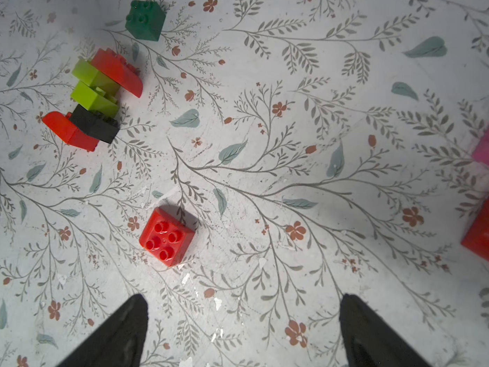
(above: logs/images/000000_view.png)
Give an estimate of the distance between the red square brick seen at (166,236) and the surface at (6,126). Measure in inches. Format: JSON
{"estimate_in": 11.4}
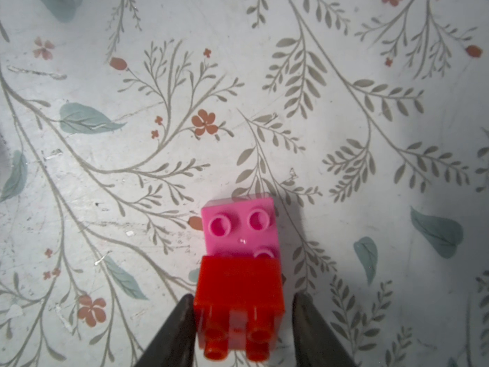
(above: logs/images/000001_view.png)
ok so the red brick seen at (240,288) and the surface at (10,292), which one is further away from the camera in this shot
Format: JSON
{"estimate": "surface at (10,292)"}
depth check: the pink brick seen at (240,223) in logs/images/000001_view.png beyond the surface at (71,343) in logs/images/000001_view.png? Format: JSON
{"estimate": false}
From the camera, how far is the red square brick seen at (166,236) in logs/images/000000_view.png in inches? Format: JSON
{"estimate_in": 8.4}
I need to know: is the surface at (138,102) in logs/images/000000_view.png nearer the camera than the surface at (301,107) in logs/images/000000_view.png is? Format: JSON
{"estimate": false}
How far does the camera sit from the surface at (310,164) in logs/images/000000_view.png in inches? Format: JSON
{"estimate_in": 8.2}
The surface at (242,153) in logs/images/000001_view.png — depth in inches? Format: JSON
{"estimate_in": 4.7}
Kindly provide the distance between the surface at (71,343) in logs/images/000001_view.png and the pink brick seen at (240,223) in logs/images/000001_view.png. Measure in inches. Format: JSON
{"estimate_in": 4.3}
